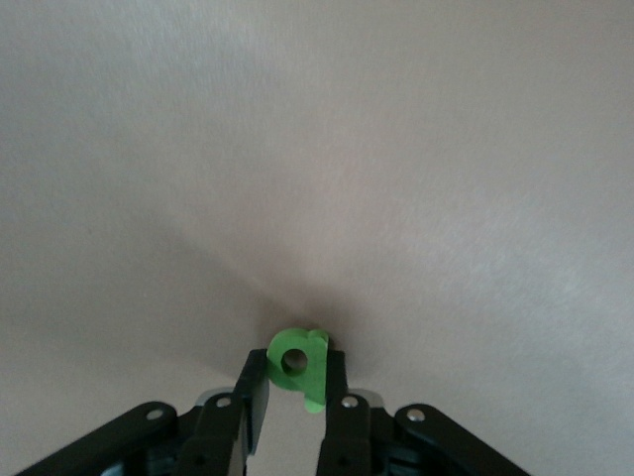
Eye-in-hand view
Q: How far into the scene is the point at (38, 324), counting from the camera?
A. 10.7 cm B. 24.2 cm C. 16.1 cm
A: C
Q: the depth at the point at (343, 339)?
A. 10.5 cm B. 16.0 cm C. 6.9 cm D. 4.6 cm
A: B
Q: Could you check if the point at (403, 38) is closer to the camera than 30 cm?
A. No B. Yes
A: B
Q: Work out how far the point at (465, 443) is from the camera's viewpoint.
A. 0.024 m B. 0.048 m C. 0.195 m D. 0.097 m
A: D
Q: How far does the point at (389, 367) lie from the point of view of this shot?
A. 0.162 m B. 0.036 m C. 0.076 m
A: A
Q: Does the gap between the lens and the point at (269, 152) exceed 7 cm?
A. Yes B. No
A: A
